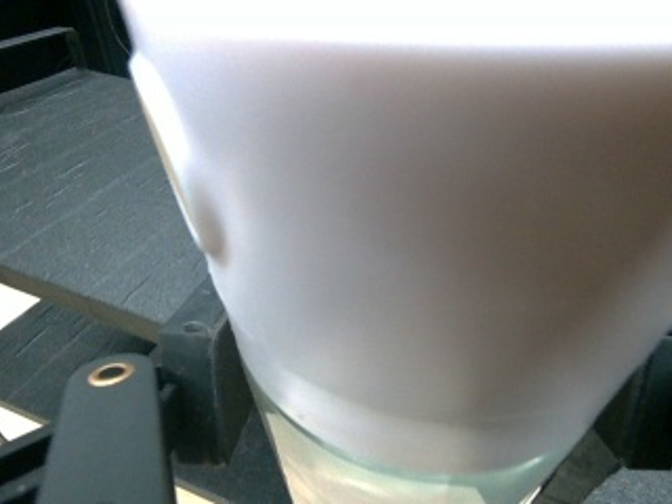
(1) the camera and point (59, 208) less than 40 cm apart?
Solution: yes
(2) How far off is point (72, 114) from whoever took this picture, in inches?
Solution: 12.4 in or so.
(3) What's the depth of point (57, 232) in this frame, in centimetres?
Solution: Close to 21.3 cm.
